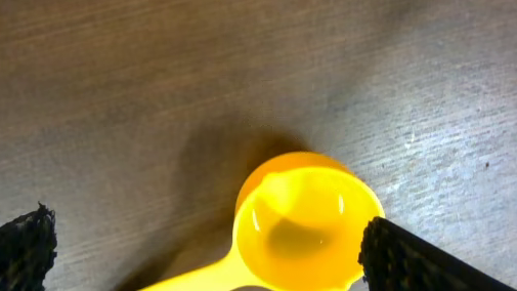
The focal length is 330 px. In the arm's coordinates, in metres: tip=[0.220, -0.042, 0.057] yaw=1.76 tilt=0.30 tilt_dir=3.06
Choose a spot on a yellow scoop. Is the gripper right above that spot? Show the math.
Yellow scoop: at (308, 207)
Spot straight below the gripper: (201, 160)
Offset right in the image ≈ 0.055 m
Offset up in the image ≈ -0.025 m
Image right, in the arm's axes = (cos(yaw), sin(yaw)) = (cos(1.76), sin(1.76)) = (-0.188, 0.982)
Image up, in the arm's axes = (-sin(yaw), cos(yaw)) = (-0.982, -0.188)
Move = offset right × image right + offset up × image up = 0.055 × (-0.188, 0.982) + (-0.025) × (-0.982, -0.188) = (0.014, 0.059) m
Target = tip + move = (0.220, -0.042) + (0.014, 0.059) = (0.234, 0.017) m
Length of the move = √(0.014² + 0.059²) = 0.061 m
Lined up (within 0.02 m)? 0.061 ≥ 0.02, so no
